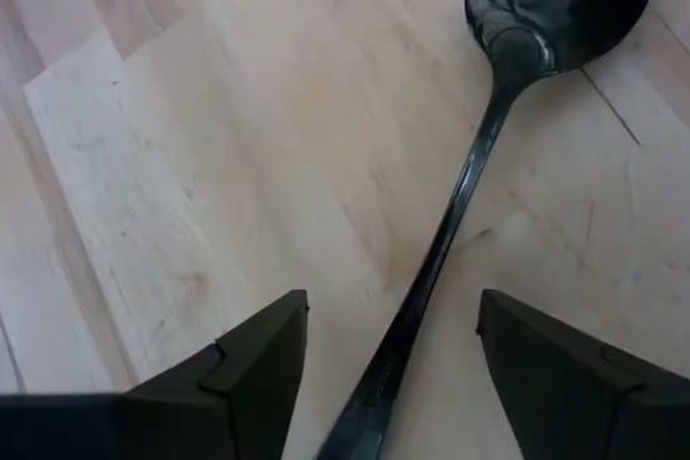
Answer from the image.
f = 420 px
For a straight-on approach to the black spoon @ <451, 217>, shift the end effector 1.6 centimeters to the right and 2.0 centimeters up.
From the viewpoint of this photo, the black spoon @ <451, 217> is 11.7 centimeters away.
